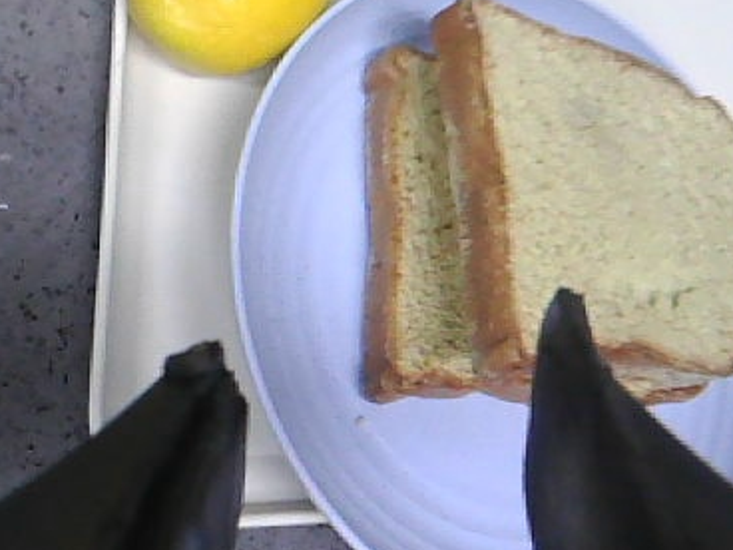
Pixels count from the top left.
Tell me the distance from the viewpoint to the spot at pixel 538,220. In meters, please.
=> 0.270 m from the camera.
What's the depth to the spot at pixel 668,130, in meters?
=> It's 0.323 m away.
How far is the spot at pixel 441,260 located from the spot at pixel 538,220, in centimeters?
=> Approximately 4.1 cm.
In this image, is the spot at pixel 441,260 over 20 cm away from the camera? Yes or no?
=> yes
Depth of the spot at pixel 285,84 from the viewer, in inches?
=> Depth: 11.5 in.
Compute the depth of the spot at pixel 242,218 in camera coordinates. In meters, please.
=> 0.269 m.
